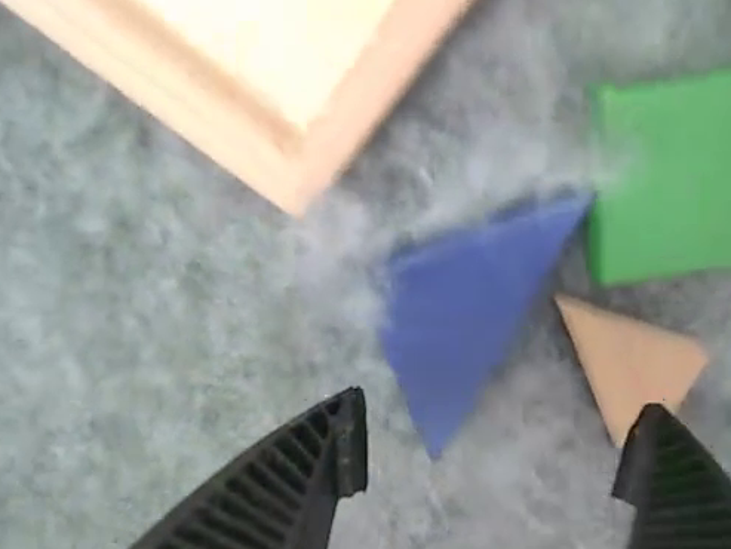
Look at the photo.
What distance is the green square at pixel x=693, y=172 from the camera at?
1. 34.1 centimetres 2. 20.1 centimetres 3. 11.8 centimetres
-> 3
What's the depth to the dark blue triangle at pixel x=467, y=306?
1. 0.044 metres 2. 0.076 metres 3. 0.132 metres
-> 3
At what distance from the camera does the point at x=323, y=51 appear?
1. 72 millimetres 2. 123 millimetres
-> 2
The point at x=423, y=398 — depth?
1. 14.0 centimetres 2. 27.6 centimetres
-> 1
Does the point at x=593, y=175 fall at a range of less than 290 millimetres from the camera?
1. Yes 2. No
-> 1
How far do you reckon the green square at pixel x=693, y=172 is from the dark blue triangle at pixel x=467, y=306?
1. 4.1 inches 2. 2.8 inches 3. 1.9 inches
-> 3
